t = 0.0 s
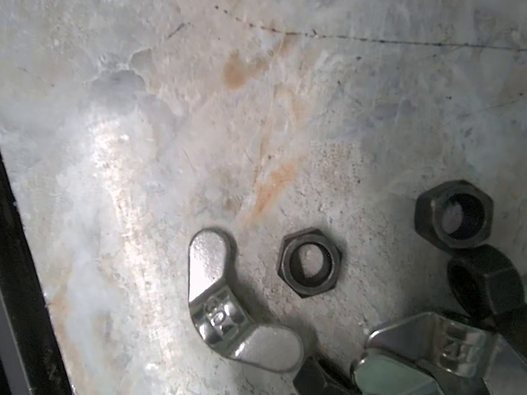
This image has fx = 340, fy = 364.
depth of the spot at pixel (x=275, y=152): 12.8cm.
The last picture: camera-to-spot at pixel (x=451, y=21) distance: 13.2cm.
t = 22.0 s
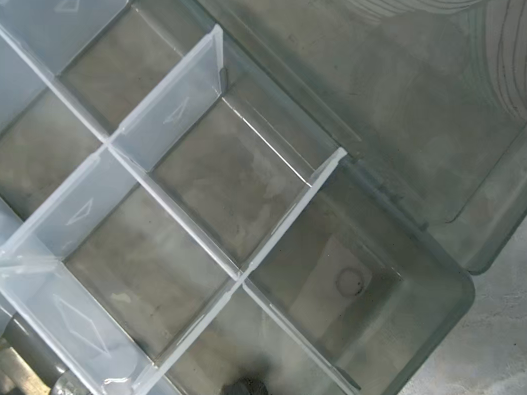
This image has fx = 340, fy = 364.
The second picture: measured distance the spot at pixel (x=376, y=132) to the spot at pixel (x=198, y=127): 10.0cm.
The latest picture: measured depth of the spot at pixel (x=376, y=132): 20.0cm.
